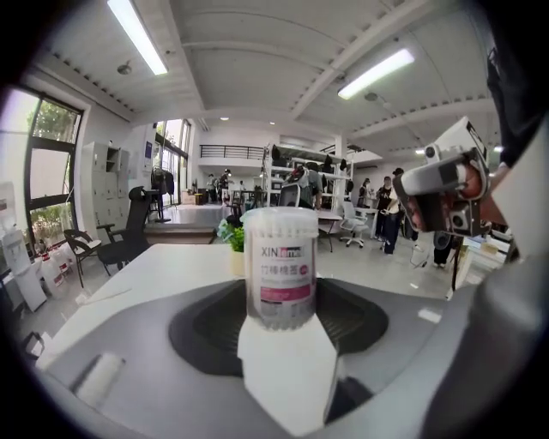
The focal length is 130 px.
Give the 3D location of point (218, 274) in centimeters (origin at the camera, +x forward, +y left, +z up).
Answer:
(37.0, 18.2, -18.0)

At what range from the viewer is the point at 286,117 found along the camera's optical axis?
2482mm

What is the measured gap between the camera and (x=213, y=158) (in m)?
6.237

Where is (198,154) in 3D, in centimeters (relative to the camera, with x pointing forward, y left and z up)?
(614.4, 431.7, 355.3)

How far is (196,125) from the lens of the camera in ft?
17.744

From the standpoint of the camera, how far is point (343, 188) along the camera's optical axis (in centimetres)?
306.7

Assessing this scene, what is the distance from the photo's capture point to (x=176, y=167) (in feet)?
15.756

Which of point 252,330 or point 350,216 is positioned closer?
point 252,330

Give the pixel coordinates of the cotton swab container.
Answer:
(279, 266)

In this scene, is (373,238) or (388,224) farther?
(373,238)

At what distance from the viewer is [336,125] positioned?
2.779 metres

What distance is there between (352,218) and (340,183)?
1.068 m

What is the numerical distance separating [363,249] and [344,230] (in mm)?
760

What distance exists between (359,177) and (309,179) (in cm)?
563.6

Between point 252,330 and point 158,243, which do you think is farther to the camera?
point 158,243

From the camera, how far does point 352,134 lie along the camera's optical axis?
2.932 meters

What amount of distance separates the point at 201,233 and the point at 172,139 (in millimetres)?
4963

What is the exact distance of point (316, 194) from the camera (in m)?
1.751
